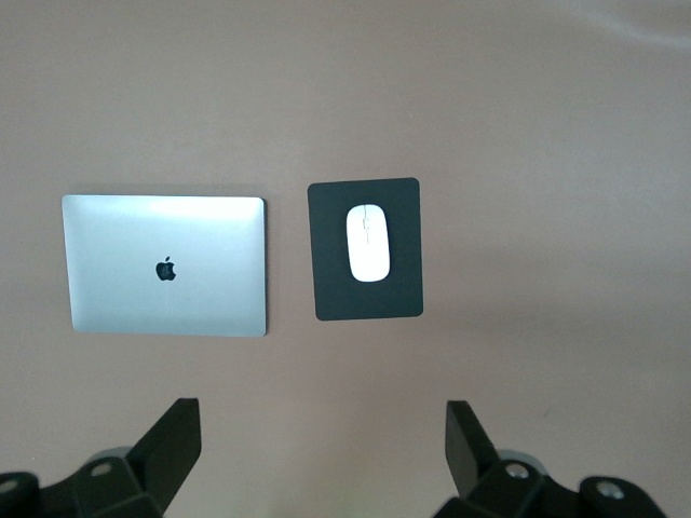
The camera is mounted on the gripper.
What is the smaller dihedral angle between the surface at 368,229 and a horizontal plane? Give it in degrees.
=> 14
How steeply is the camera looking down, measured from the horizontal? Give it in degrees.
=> 82
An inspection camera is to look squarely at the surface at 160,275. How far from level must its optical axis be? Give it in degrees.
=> 89
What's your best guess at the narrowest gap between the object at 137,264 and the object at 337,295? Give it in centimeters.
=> 6
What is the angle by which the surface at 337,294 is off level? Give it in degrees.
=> 0
